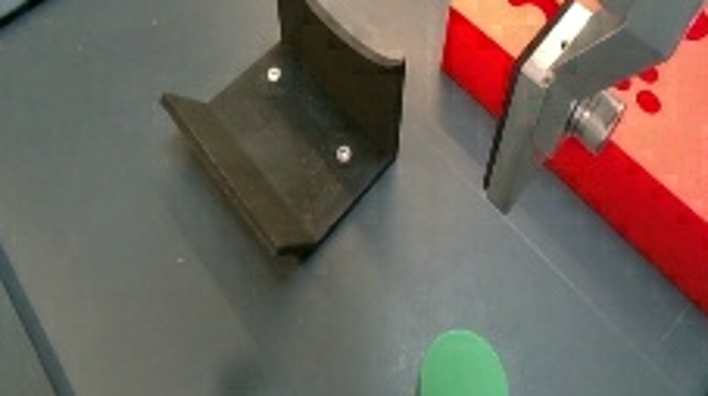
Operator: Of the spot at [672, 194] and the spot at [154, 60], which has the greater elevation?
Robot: spot at [672, 194]
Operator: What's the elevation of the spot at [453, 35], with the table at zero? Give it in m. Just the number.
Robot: 0.032
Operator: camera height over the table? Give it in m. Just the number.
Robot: 0.284
